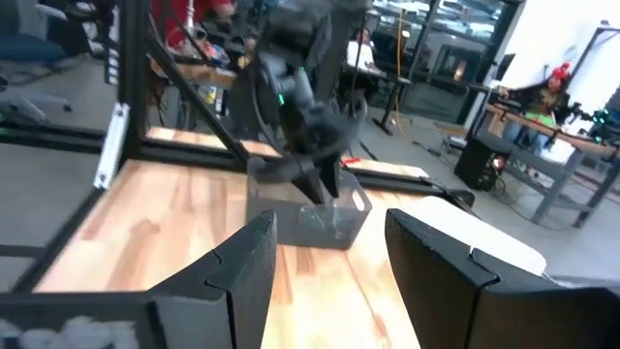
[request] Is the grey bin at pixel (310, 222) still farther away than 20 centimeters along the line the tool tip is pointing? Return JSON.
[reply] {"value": true}
